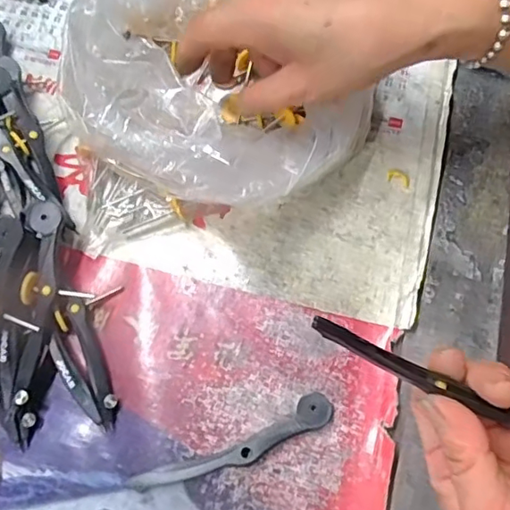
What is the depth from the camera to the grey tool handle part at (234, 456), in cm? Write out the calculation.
Opposite edges: (137, 491), (328, 399)
True size across the view ~ 11.3 cm
Size in the image = sqrt((328 - 137)**2 + (491 - 399)**2) = 212 px
Focal length ~ 560 px
Depth = focal length * true size / size in the image = 560 * 11.3 / 212 = 29.8 cm
